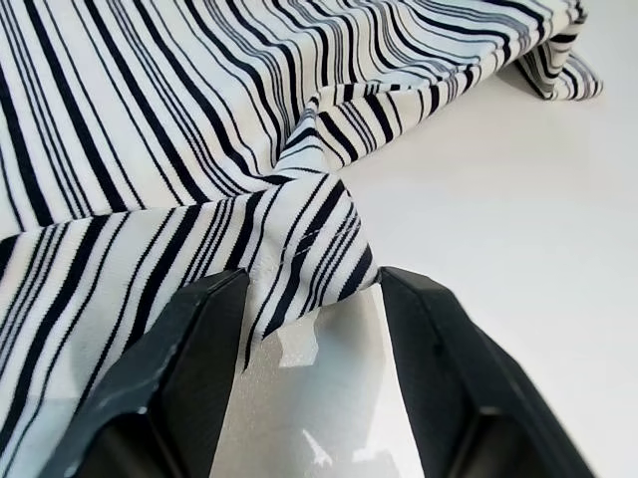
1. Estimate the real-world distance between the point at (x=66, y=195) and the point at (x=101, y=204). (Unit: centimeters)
1.2cm.
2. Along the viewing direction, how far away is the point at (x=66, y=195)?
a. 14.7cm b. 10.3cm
b. 10.3cm
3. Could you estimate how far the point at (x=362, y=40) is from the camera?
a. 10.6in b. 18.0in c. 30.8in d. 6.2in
d. 6.2in
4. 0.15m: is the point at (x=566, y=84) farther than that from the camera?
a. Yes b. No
a. Yes
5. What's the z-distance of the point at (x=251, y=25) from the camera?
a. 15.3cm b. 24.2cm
a. 15.3cm
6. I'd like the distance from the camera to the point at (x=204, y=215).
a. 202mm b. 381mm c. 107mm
c. 107mm
